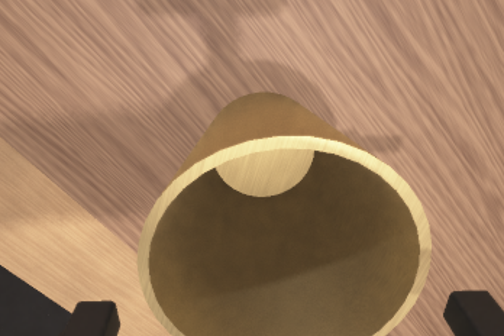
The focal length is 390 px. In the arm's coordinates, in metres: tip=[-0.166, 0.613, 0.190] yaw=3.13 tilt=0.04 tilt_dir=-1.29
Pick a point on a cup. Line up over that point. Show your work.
Cup: at (281, 242)
Going straight down, the gripper lands at: (259, 149)
Gap right in the picture ≈ 0.008 m
Gap up in the picture ≈ -0.030 m
Picture right, in the arm's axes = (cos(yaw), sin(yaw)) = (cos(3.13), sin(3.13)) = (-1.000, 0.012)
Picture up, in the arm's axes = (-sin(yaw), cos(yaw)) = (-0.012, -1.000)
Move = gap right × picture right + gap up × picture up = 0.008 × (-1.000, 0.012) + (-0.030) × (-0.012, -1.000) = (-0.008, 0.030) m
Target = tip + move = (-0.166, 0.613) + (-0.008, 0.030) = (-0.174, 0.643) m
Distance to move = √((-0.008)² + 0.030²) = 0.031 m
Lined up before the move (within 0.02 m)? 0.031 ≥ 0.02, so no
